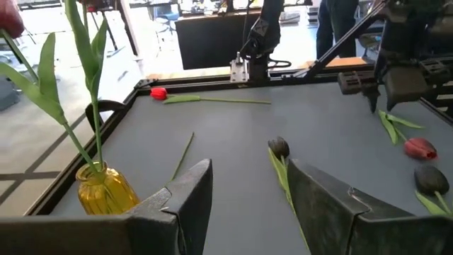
Query: Move the jaws to point at the broad green leaf @ (46, 67): how far each way (centimeters)?
Result: 22.1cm left; 3.3cm up
Query: move needed by the fingertips to reach the long leaf @ (427, 202), gripper frame
Answer in centimeters.
Result: 26.5cm right; 14.7cm down; 16.6cm forward
Query: Tell me how much farther the gripper must advance to line up with the yellow vase @ (107, 195). Answer in centimeters.
Result: Roughly 13.7cm
Query: In this wrist-cam shot, is the yellow vase @ (107, 195) on the left or the right side of the fingers?
Result: Left
Query: gripper pushed 10cm where it points... still short of the broad green leaf @ (46, 67)? Yes or no?
Result: Yes
